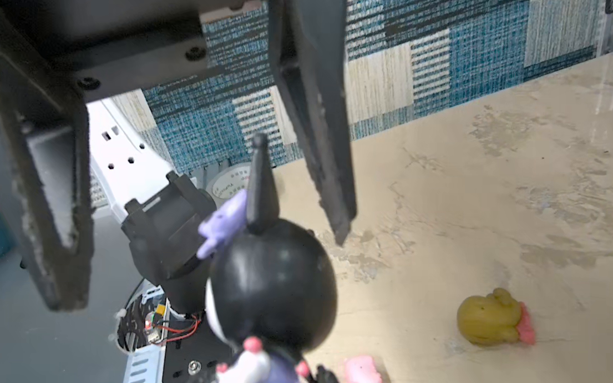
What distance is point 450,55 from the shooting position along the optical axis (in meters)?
0.700

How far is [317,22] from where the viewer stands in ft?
0.294

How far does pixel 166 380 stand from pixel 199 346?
0.142ft

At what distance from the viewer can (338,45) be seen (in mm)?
91

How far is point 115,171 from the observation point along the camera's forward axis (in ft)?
1.073

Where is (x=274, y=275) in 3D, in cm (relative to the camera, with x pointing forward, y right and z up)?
(8.2, -0.7, -1.7)

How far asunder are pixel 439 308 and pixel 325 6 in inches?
13.34

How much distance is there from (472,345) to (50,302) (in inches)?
13.38

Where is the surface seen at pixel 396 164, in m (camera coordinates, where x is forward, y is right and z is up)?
(0.572, 0.128, 0.038)

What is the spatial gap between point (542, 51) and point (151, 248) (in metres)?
0.755

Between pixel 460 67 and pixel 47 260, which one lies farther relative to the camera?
pixel 460 67

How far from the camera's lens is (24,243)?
7.7cm

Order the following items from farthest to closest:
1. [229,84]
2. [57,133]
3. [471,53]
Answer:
[471,53]
[229,84]
[57,133]

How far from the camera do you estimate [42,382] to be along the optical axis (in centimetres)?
38.7

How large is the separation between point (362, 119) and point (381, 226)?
0.981 ft

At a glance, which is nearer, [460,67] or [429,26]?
[429,26]

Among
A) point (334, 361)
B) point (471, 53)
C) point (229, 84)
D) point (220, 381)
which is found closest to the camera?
point (220, 381)

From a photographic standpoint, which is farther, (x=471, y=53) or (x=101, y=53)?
(x=471, y=53)

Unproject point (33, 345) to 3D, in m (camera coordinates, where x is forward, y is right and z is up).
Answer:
(0.431, -0.341, -0.179)

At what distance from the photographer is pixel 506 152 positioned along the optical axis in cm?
53.7

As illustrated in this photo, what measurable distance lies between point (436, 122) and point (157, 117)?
476mm

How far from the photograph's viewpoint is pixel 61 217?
9.7 cm

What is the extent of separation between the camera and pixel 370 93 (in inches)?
27.66
